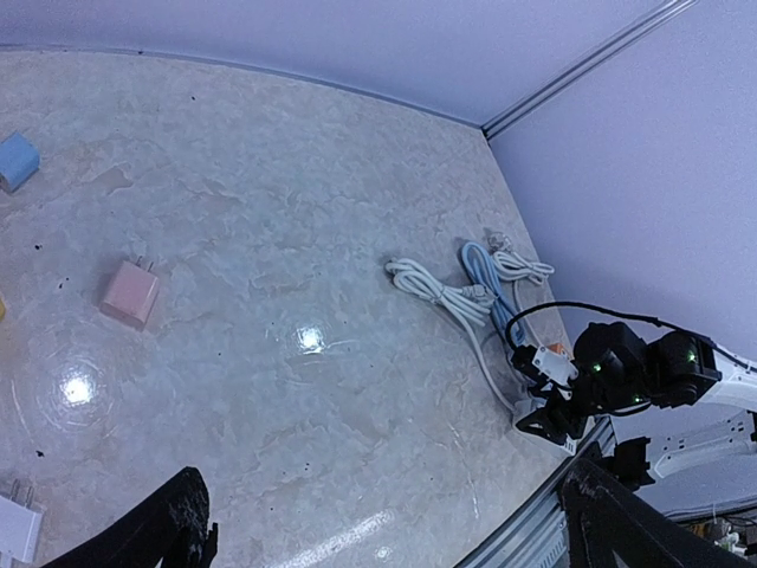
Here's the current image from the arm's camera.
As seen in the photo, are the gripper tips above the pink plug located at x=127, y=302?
no
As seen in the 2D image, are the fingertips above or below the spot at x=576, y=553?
above
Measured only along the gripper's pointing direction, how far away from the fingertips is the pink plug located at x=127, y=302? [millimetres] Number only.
199
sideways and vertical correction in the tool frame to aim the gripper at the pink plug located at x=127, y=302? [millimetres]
left 205; down 56
